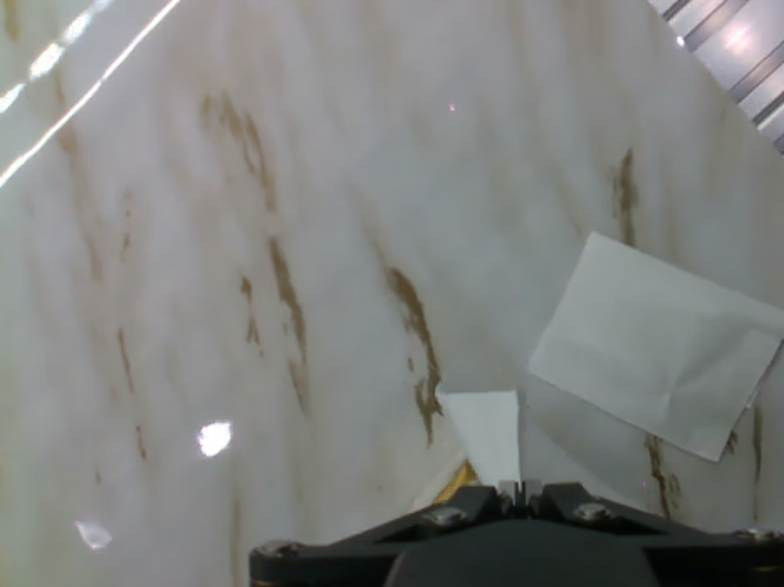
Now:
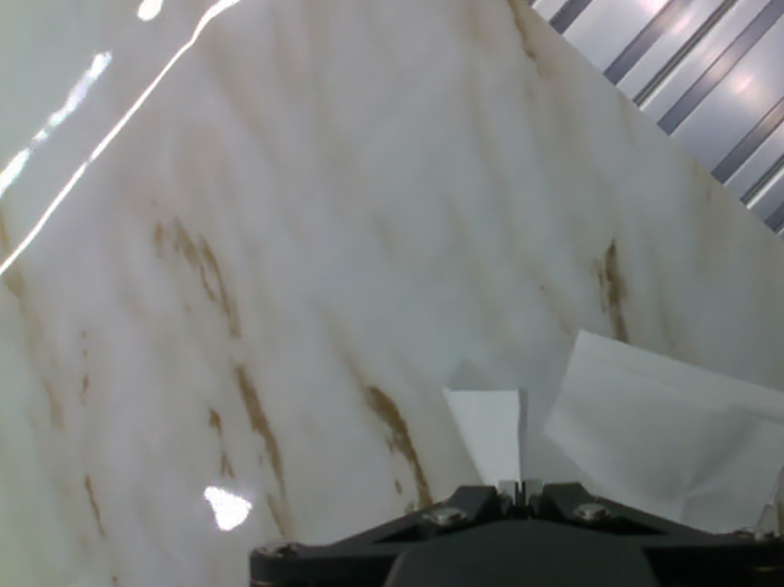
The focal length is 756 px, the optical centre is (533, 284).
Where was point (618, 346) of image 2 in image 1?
[624, 249]
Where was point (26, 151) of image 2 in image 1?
[87, 14]
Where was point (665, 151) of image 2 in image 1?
[686, 68]
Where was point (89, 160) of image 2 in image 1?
[147, 29]
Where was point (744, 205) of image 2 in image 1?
[755, 126]
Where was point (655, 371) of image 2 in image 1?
[656, 276]
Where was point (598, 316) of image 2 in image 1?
[609, 220]
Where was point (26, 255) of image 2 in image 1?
[80, 115]
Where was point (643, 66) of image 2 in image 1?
out of view
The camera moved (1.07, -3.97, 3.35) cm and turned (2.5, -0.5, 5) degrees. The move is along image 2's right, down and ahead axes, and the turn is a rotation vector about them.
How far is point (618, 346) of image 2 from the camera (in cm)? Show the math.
Same point in image 1: (624, 249)
Lens distortion: small
Without the rotation = (624, 249) rotated by (-2.5, 0.5, -5) degrees = (629, 274)
Disparity in y = 274 − 346 = -72 px
Pixels from centre = 274 − 284 = -10 px
Depth = (focal length × move down − pixels from centre × move ahead) / disparity = (756 × (-3.97) − (-10) × 3.35) / (-72) = (-3001.32 − (-33.5)) / (-72) = -2967.82 / (-72) = 41.2 cm
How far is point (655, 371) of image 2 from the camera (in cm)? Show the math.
Same point in image 1: (656, 276)
Lens distortion: small
Without the rotation = (656, 276) rotated by (-2.5, 0.5, -5) degrees = (663, 298)
Disparity in y = 298 − 371 = -73 px
Pixels from centre = 298 − 284 = 14 px
Depth = (focal length × move down − pixels from centre × move ahead) / disparity = (756 × (-3.97) − 14 × 3.35) / (-73) = (-3001.32 − 46.9) / (-73) = -3048.22 / (-73) = 41.8 cm
